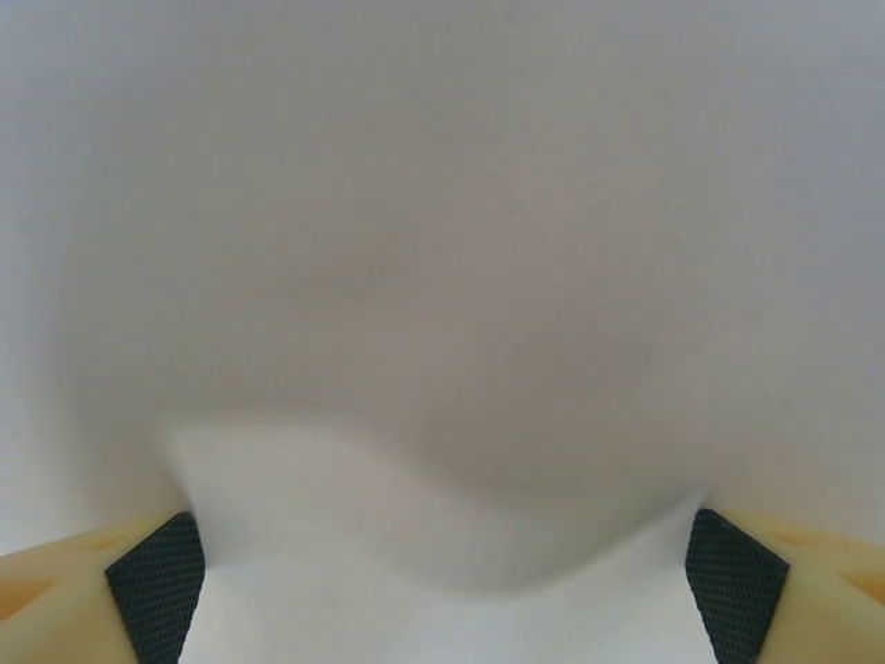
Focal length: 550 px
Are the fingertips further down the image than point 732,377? Yes.
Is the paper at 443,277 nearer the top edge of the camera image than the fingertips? Yes.
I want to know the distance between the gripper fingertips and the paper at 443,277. Approx. 1.8in.
